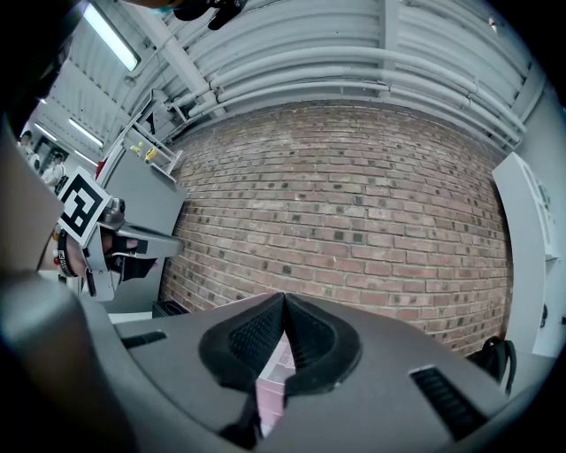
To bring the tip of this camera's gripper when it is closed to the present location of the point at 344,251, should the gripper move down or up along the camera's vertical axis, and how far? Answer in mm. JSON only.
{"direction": "down", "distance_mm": 52}

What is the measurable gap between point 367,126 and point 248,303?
1104mm

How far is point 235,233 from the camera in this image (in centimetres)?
67.9

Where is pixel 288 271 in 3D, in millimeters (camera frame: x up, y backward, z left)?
(-192, -550, -20)

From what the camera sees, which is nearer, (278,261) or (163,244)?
(163,244)

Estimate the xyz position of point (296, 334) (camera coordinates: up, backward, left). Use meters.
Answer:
(-0.081, -0.083, -0.010)

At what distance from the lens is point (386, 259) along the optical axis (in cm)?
45.4

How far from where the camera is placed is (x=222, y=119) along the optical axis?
1.26 meters

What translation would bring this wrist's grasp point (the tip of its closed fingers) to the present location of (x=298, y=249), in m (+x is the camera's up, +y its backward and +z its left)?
(-0.050, -0.461, -0.070)

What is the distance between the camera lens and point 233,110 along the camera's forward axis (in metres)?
1.29

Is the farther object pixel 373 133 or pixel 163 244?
pixel 373 133

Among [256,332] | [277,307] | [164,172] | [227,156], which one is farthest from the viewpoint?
[227,156]

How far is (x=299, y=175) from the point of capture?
68.4 cm

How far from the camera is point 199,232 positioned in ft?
2.49

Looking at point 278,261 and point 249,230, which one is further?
point 249,230

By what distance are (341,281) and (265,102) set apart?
1747 millimetres

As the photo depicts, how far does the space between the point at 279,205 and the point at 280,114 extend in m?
0.91

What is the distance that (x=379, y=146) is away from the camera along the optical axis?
2.022ft

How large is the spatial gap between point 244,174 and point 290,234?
0.51 m

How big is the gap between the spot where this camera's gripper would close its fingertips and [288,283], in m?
0.47

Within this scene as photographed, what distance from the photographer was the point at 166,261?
779 millimetres

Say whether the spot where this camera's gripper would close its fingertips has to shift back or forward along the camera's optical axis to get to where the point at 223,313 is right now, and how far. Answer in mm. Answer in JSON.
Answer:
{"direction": "back", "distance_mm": 39}

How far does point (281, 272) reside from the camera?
55.5cm

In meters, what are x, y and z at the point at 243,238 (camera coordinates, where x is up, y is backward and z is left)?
(-0.062, -0.656, 0.204)

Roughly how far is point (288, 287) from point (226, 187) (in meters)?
0.70

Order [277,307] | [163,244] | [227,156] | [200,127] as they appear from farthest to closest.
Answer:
1. [200,127]
2. [227,156]
3. [163,244]
4. [277,307]

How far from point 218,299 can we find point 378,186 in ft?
3.19
